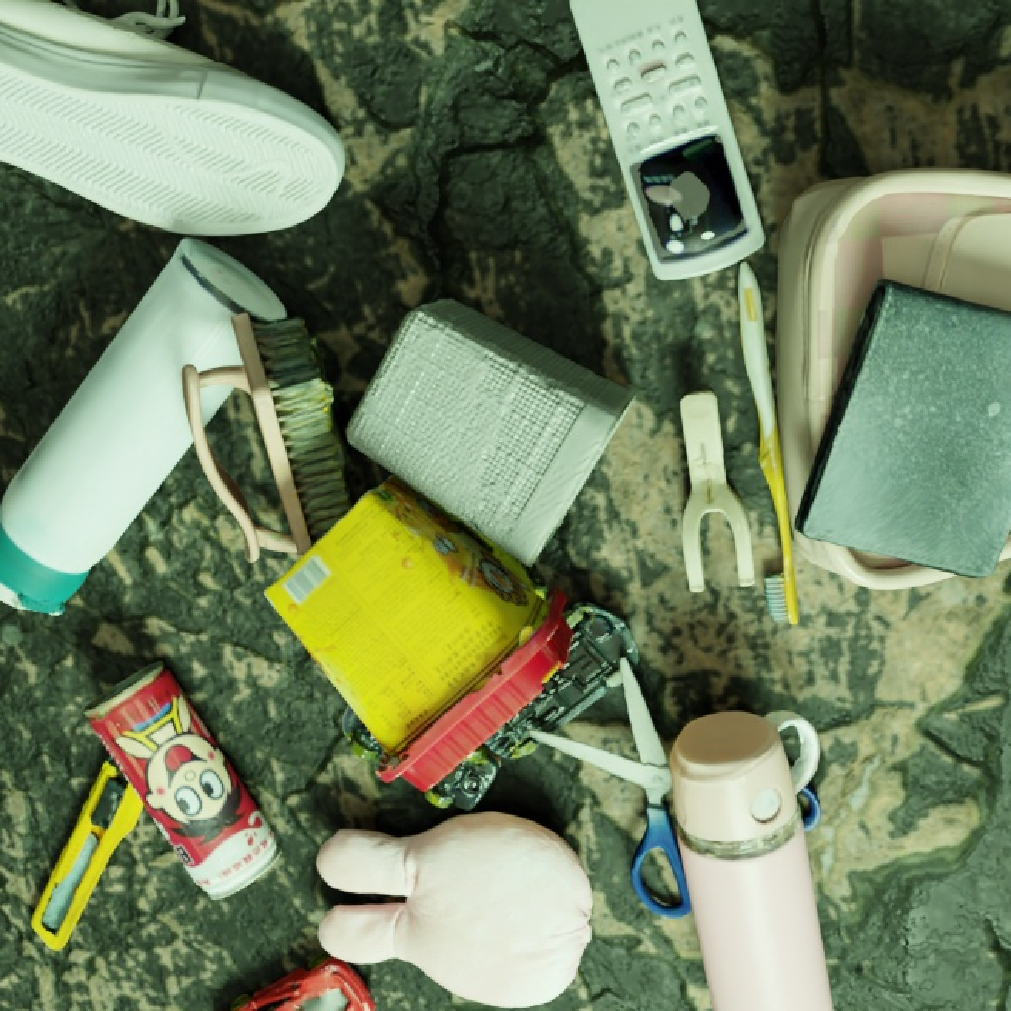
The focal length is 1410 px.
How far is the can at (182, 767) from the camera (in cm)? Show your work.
Edge pixels: (122, 686), (251, 884)
Actual span across the view ≈ 13.6 cm
Span in pixels = √((251 - 122)² + (884 - 686)²) = 236 px
Distance from the camera = focal length × actual span / span in pixels = 1410 × 13.6 / 236 = 81.3 cm
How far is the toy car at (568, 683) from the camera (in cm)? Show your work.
Edge pixels: (603, 607), (510, 759)
Actual span across the view ≈ 9.7 cm
Span in pixels = √((603 - 510)² + (759 - 607)²) = 178 px
Distance from the camera = focal length × actual span / span in pixels = 1410 × 9.7 / 178 = 76.8 cm
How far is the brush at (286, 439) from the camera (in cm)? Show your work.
Edge pixels: (236, 314), (298, 554)
Actual span across the view ≈ 12.7 cm
Span in pixels = √((298 - 236)² + (554 - 314)²) = 248 px
Distance from the camera = focal length × actual span / span in pixels = 1410 × 12.7 / 248 = 72.2 cm
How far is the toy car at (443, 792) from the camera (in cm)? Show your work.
Edge pixels: (339, 724), (499, 770)
Actual span across the view ≈ 9.3 cm
Span in pixels = √((499 - 339)² + (770 - 724)²) = 166 px
Distance from the camera = focal length × actual span / span in pixels = 1410 × 9.3 / 166 = 79.0 cm
